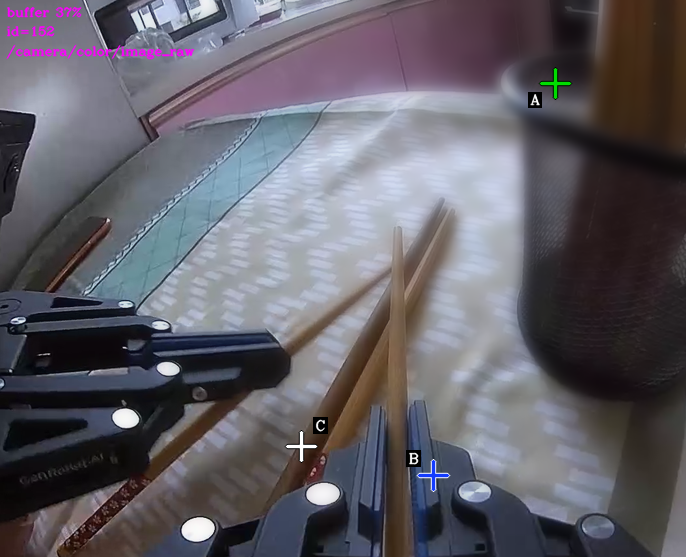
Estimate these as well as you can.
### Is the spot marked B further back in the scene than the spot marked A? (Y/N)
N

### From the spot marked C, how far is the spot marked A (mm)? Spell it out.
one hundred fifty-six millimetres

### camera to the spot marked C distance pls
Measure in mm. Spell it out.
one hundred thirty-six millimetres

